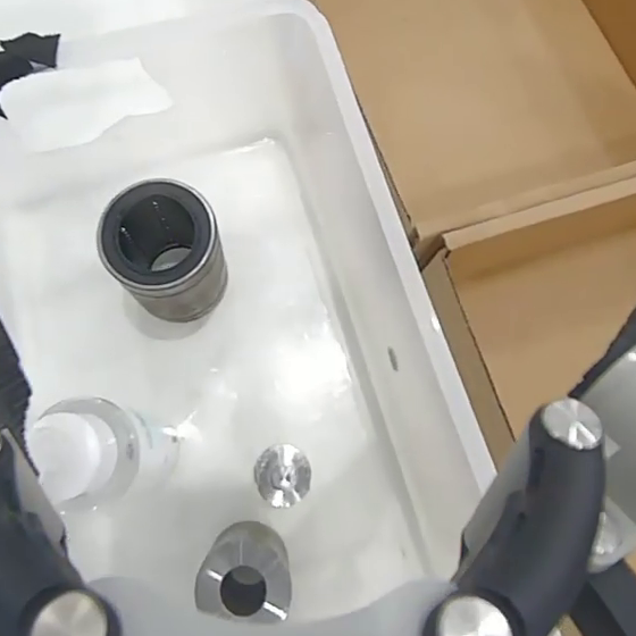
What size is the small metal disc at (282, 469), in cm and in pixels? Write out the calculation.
Physical size ≈ 3.0 cm
Edge pixels: (282, 444), (282, 508)
Size in the image = 508 − 444 = 64 px
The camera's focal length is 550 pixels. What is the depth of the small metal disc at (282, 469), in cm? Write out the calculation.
Depth = focal length × physical size / size in the image = 550 × 3.0 / 64 = 25.8 cm
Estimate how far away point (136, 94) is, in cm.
25.7
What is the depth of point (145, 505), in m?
0.26
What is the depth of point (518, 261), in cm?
29.2
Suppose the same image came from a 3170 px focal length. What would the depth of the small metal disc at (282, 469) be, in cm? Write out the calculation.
Depth = focal length × physical size / size in the image = 3170 × 3.0 / 64 = 148.6 cm
